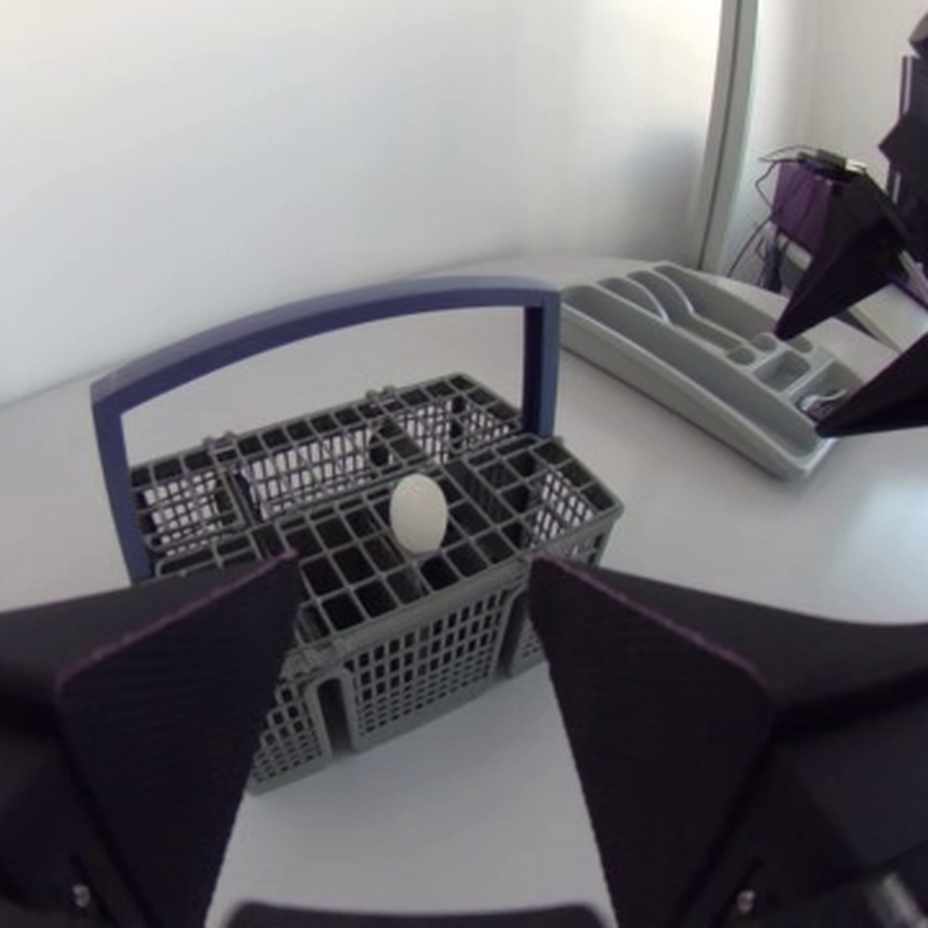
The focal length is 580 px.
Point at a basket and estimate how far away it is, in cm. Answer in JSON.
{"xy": [413, 622], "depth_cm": 22.3}
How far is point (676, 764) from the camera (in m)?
0.052
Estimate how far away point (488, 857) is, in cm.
22.8
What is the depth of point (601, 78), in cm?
88.6
